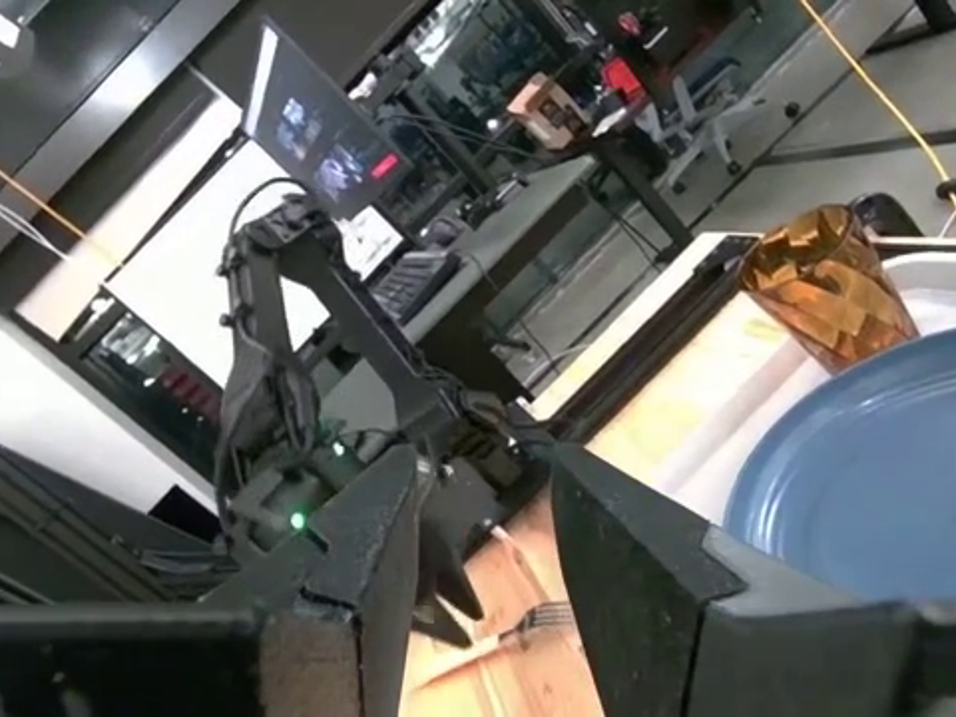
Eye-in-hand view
TCP correction for the plate at 893,490:
right by 0.277 m, down by 0.161 m
the amber cup at 813,277 left or right of hand:
right
forward reach from the gripper tips to the plate at 893,490:
0.248 m
